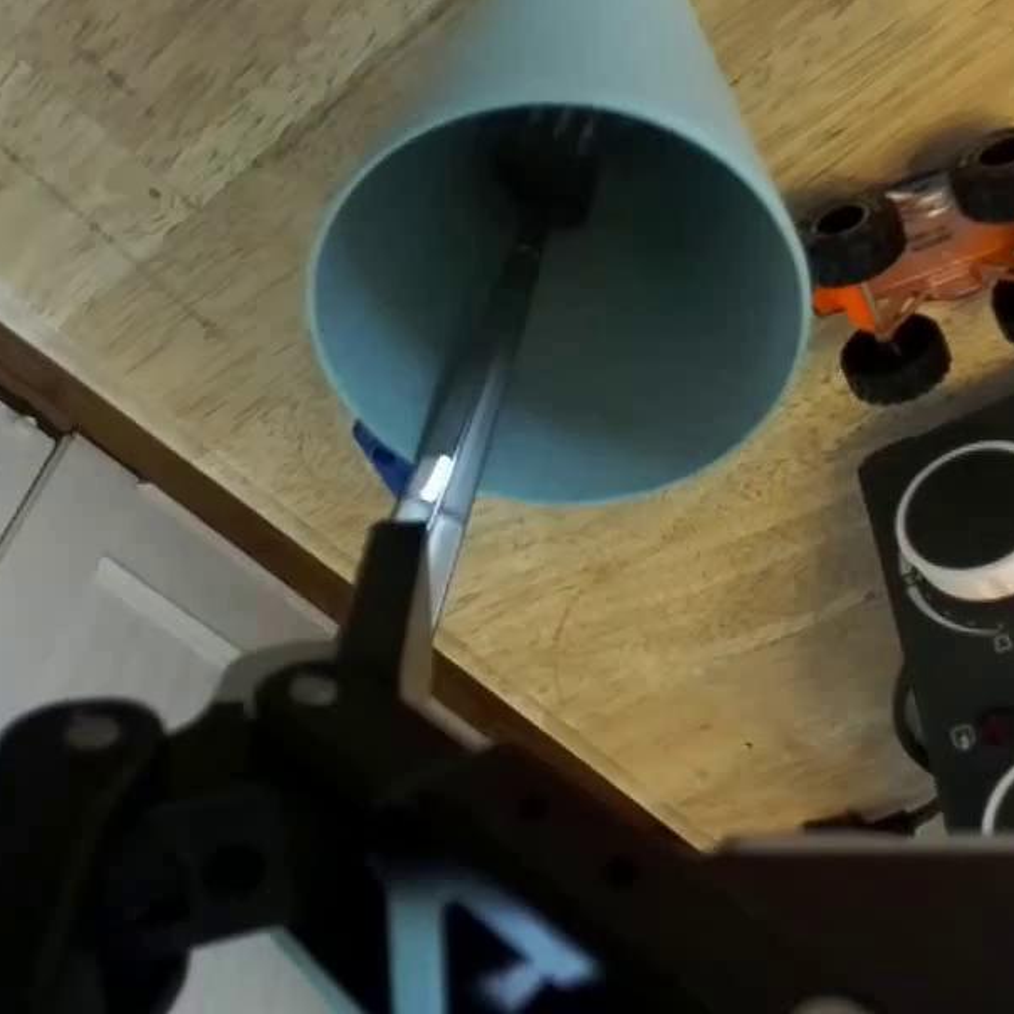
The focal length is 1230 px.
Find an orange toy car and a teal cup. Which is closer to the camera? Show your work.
Orange toy car: at (947, 235), depth ≈ 31.7 cm
Teal cup: at (670, 297), depth ≈ 26.4 cm
Compare the depths: 26.4 < 31.7
Closer: teal cup
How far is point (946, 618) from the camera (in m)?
0.326
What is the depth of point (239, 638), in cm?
178.4
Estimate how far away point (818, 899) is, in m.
0.089
